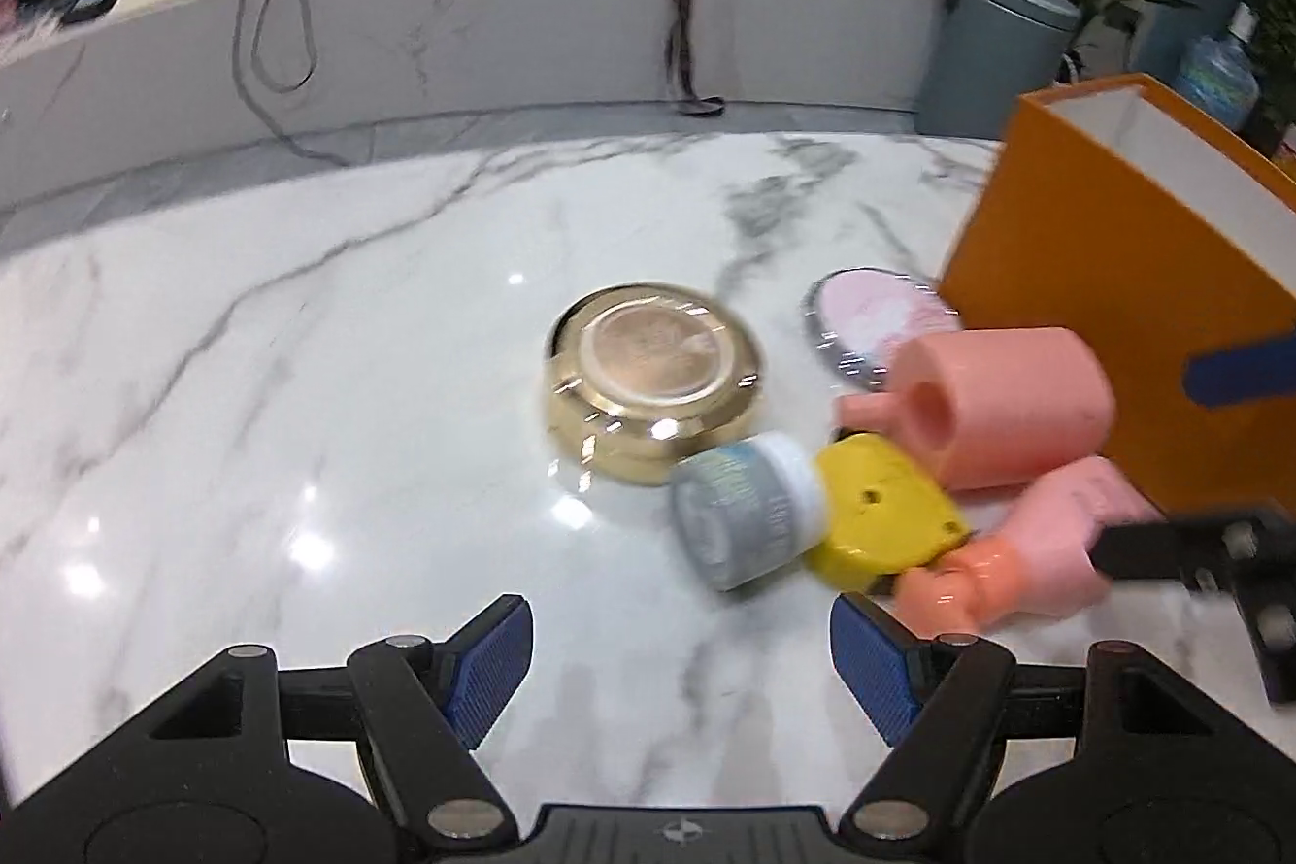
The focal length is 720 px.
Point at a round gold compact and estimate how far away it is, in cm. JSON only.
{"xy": [653, 372], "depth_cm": 23.4}
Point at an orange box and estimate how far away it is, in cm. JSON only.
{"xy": [1127, 223], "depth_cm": 22.9}
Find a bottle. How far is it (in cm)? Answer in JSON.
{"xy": [1030, 565], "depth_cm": 19.8}
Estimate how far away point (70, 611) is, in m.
0.172
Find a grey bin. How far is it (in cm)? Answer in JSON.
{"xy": [1004, 39], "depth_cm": 110.4}
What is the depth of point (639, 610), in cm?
21.1
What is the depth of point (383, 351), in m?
0.262
